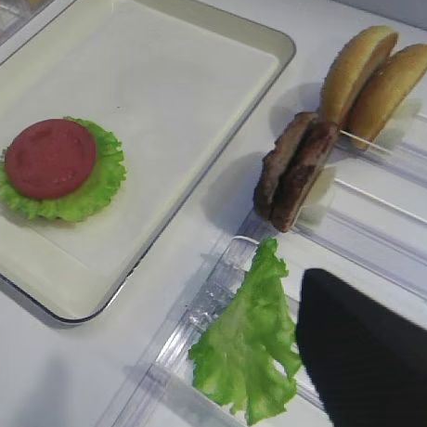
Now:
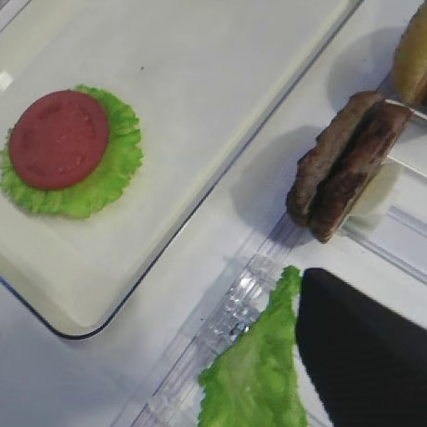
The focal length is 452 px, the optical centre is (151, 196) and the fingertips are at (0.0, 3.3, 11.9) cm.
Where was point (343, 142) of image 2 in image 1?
[295, 144]
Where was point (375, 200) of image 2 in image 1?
[321, 193]
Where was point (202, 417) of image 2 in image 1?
[198, 377]
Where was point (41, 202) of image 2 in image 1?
[36, 209]
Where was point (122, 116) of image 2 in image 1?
[106, 140]
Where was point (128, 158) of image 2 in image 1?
[114, 173]
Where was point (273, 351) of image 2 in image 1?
[262, 291]
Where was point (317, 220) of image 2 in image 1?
[280, 207]
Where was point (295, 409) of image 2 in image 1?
[286, 327]
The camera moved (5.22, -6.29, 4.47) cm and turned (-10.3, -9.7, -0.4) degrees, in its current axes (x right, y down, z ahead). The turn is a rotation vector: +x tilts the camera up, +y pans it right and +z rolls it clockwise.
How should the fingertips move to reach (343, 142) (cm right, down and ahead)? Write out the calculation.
Same point in image 1: (295, 144)
Lens distortion: small
Without the rotation = (295, 144) rotated by (10.3, 9.7, 0.4) degrees = (394, 53)
Shift in y = 53 - 142 = -89 px
Pixels from centre = 53 - 196 = -143 px
Depth = (focal length × move down - pixels from centre × move ahead) / shift = (452 × (-6.29) - (-143) × 4.47) / (-89) = (-2843.08 - (-639.21)) / (-89) = -2203.87 / (-89) = 24.8 cm
Right of the camera = (x - centre x) × depth / focal length = (343 - 151) × 24.8 / 452 = 10.5 cm
Down from the camera = (y - centre y) × depth / focal length = (142 - 196) × 24.8 / 452 = -3.0 cm
Offset = (right, down, depth) - fingertips = (10.5, -3.0, 24.8) - (0.0, 3.3, 11.9) = (10.5, -6.3, 12.9) cm
Between the fingers? no
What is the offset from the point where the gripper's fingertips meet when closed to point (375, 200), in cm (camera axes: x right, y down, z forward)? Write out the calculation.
Same point in image 1: (321, 193)
Lens distortion: small
Without the rotation = (321, 193) rotated by (10.3, 9.7, 0.4) degrees = (420, 108)
Shift in y = 108 - 200 = -92 px
Pixels from centre = 108 - 196 = -88 px
Depth = (focal length × move down - pixels from centre × move ahead) / shift = (452 × (-6.29) - (-88) × 4.47) / (-92) = (-2843.08 - (-393.36)) / (-92) = -2449.72 / (-92) = 26.6 cm
Right of the camera = (x - centre x) × depth / focal length = (375 - 151) × 26.6 / 452 = 13.2 cm
Down from the camera = (y - centre y) × depth / focal length = (200 - 196) × 26.6 / 452 = 0.2 cm
Offset = (right, down, depth) - fingertips = (13.2, 0.2, 26.6) - (0.0, 3.3, 11.9) = (13.2, -3.1, 14.7) cm
Between the fingers? no
